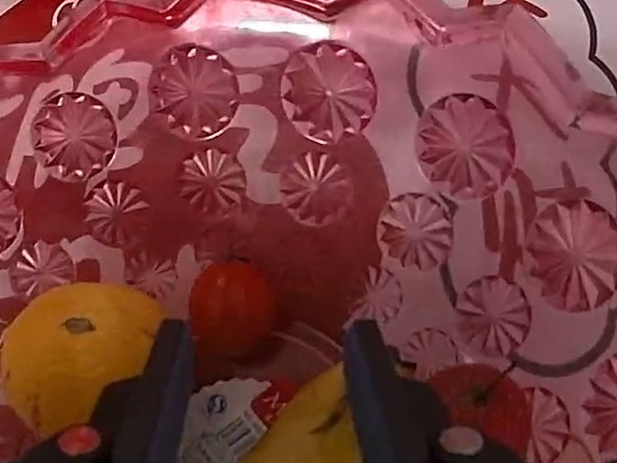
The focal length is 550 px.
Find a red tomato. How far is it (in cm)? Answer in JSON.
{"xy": [231, 302], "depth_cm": 16.2}
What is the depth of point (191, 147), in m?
0.179
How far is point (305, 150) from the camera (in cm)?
17.3
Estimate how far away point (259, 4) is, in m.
0.155
